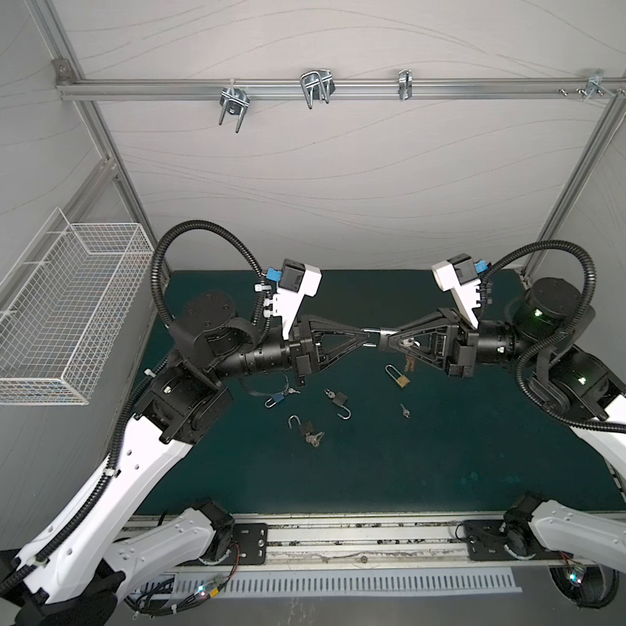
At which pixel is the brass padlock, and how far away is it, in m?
(402, 381), 0.978 m
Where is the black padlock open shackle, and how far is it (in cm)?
(340, 398), 95.0 cm
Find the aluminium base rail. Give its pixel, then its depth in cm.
(474, 532), 76.8 cm
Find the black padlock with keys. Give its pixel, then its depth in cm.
(314, 437), 88.5 cm
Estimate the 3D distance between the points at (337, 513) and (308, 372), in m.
0.486
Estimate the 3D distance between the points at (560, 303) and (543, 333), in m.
0.037
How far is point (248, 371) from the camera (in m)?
0.474
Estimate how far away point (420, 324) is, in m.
0.516
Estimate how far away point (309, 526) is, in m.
0.781
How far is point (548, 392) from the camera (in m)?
0.452
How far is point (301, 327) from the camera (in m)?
0.474
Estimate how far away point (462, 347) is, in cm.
46.0
